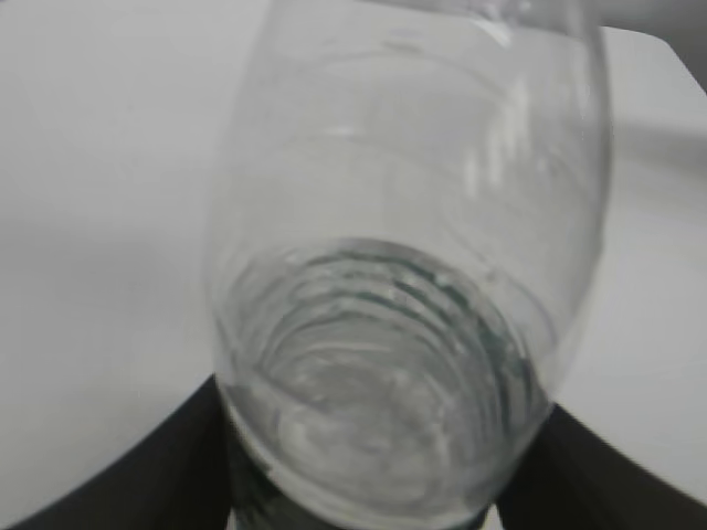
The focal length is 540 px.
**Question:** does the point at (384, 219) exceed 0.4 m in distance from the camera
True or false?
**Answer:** False.

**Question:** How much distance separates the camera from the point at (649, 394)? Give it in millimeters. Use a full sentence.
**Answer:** Measured from the camera, the point at (649, 394) is 196 mm away.

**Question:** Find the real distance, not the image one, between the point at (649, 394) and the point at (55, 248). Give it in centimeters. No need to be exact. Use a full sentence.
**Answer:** The 3D distance between the point at (649, 394) and the point at (55, 248) comes to 23 cm.

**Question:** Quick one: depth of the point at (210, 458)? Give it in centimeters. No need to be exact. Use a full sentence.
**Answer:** Measured from the camera, the point at (210, 458) is 9 cm away.

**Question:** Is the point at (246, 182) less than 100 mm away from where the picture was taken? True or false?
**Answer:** False.

